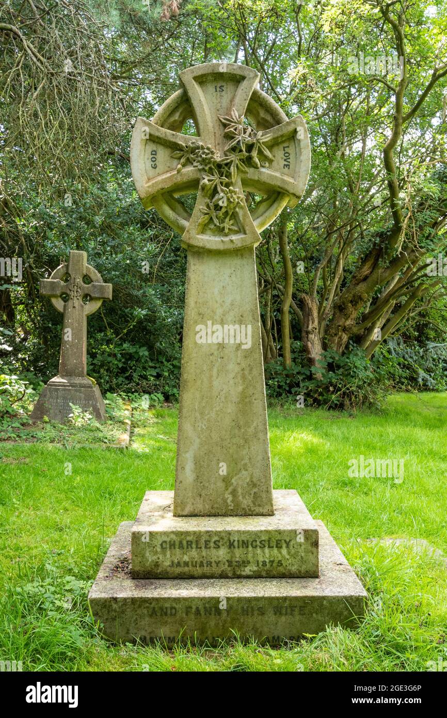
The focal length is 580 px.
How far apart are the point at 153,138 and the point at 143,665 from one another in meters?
2.71

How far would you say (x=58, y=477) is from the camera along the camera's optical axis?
552 cm

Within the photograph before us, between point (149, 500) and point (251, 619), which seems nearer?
point (251, 619)

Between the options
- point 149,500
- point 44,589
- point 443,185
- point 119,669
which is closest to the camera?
point 119,669

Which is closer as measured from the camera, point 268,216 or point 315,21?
point 268,216

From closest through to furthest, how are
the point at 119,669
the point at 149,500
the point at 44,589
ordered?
1. the point at 119,669
2. the point at 44,589
3. the point at 149,500

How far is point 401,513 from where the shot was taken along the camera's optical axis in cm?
474

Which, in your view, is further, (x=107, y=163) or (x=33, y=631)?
(x=107, y=163)

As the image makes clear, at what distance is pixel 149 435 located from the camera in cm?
780

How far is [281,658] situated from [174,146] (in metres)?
2.72

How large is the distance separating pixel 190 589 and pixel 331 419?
23.5 ft

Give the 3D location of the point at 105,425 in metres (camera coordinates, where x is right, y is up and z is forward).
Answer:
(-1.61, -0.91, 7.90)

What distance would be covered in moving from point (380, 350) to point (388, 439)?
5171 mm

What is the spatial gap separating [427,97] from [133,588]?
32.0 ft

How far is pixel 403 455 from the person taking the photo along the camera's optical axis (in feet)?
22.3

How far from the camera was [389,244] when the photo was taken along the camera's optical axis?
400 inches

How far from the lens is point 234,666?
261cm

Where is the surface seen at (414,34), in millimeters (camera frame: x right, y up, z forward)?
(2880, 4878, 8766)

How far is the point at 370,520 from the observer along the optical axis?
4547 millimetres

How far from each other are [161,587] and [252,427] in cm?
96

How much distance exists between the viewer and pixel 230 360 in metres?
3.25

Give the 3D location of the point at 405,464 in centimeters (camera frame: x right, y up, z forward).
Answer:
(199, -115, 635)
